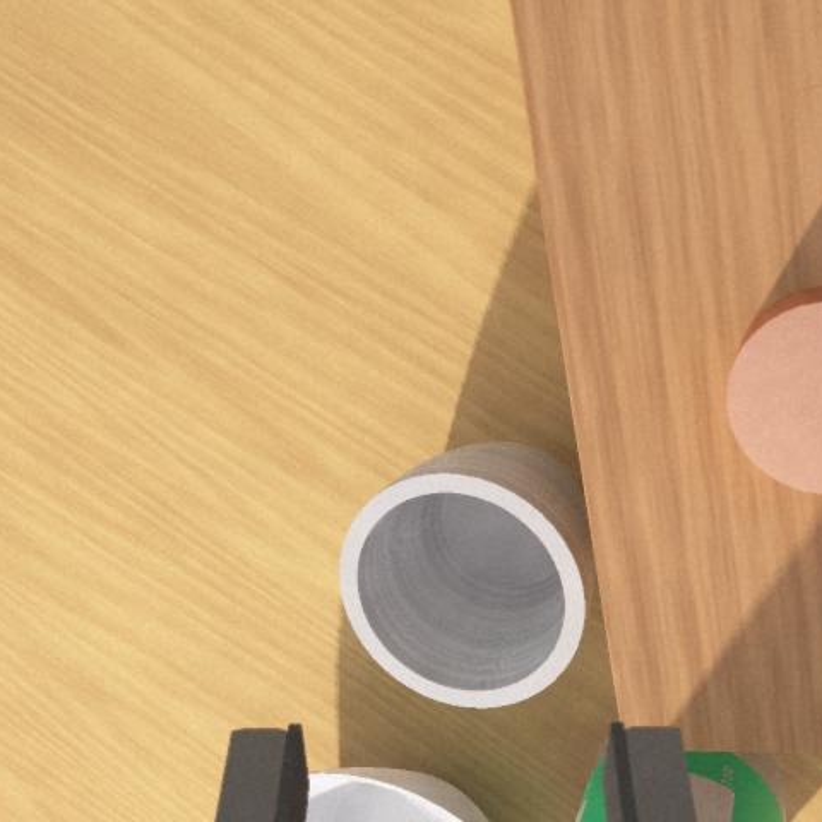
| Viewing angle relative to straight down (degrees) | 27 |
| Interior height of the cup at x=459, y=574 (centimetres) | 4.5 |
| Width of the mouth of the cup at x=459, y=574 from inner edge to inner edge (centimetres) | 5.4 |
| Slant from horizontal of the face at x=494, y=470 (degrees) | 87 |
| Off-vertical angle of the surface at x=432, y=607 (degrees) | 10 |
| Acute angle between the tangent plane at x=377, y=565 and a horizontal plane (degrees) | 85 |
